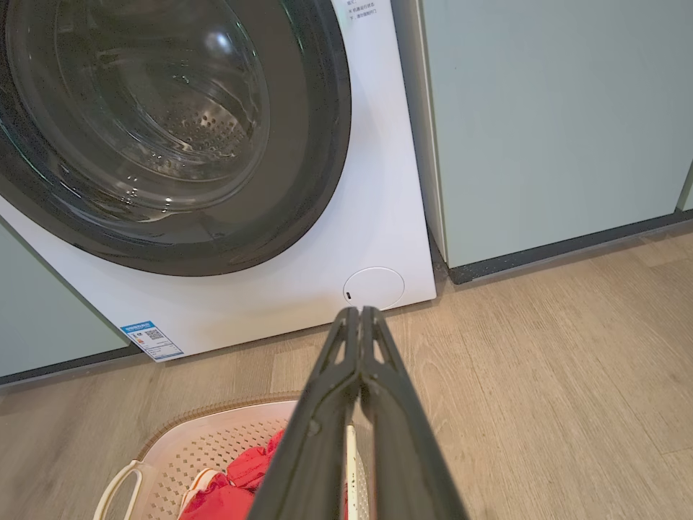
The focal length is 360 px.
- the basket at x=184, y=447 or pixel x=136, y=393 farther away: pixel x=136, y=393
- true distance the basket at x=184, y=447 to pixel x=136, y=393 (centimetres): 34
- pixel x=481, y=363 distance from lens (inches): 23
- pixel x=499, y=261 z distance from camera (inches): 26
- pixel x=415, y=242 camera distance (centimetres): 59
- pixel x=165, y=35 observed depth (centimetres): 40
